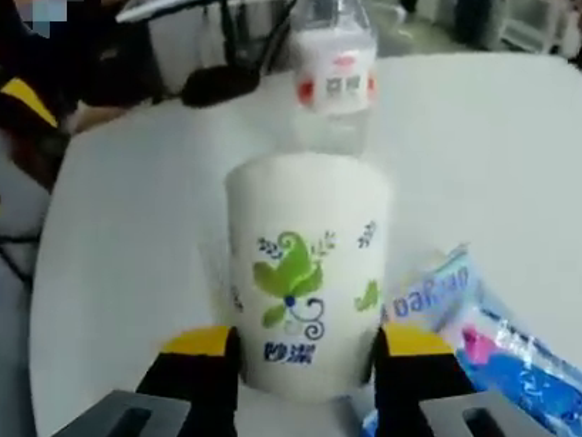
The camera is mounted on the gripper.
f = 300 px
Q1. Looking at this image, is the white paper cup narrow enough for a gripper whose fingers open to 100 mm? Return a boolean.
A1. True

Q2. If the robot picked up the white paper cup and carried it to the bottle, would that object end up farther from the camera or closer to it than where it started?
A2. farther

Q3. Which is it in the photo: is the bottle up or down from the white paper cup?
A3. up

